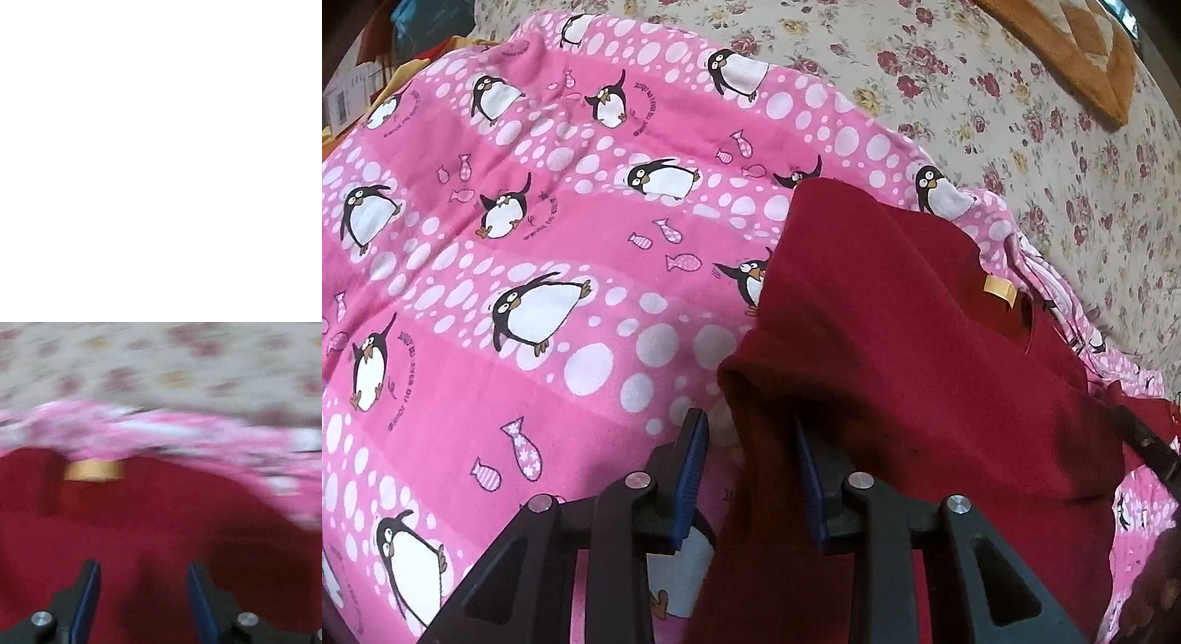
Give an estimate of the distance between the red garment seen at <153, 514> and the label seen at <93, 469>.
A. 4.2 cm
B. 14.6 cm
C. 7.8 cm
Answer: C
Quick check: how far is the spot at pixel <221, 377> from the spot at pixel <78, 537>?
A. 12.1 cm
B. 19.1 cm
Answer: B
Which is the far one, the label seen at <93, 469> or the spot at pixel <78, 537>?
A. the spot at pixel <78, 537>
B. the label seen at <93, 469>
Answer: B
